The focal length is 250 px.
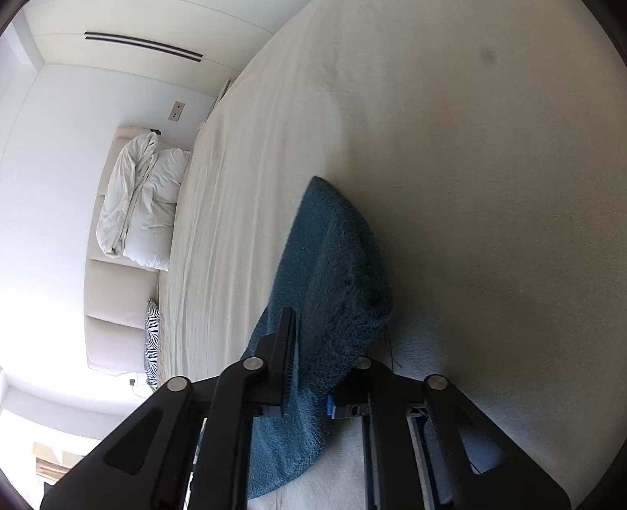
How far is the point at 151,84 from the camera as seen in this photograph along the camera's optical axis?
125.6 centimetres

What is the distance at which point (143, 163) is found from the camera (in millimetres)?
826

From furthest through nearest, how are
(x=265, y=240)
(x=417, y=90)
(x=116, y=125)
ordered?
(x=116, y=125) > (x=265, y=240) > (x=417, y=90)

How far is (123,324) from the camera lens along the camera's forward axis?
1.341 m

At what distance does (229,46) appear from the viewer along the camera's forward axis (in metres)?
0.998

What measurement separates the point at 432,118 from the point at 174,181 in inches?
42.32

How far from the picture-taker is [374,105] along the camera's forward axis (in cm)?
11.2

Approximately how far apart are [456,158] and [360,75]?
0.304ft

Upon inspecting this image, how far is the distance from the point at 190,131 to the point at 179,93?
1.129 ft

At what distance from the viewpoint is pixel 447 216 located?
0.260 feet

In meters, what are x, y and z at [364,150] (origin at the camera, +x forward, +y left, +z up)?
(0.117, -0.026, 0.053)

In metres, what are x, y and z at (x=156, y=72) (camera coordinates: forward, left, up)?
(1.174, 1.139, 1.334)

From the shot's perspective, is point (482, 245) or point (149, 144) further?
point (149, 144)

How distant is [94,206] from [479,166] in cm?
191.7

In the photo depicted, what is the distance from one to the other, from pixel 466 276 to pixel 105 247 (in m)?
1.193

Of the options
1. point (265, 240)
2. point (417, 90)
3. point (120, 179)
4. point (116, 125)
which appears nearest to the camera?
point (417, 90)

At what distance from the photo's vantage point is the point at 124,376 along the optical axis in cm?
151.0

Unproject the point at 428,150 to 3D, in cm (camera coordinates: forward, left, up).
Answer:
(8.7, -4.7, 4.2)

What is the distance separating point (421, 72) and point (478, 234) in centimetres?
8.5

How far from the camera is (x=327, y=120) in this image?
5.53 inches

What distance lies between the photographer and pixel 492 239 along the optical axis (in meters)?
0.065

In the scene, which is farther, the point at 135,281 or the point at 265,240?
the point at 135,281

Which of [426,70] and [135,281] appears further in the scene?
[135,281]
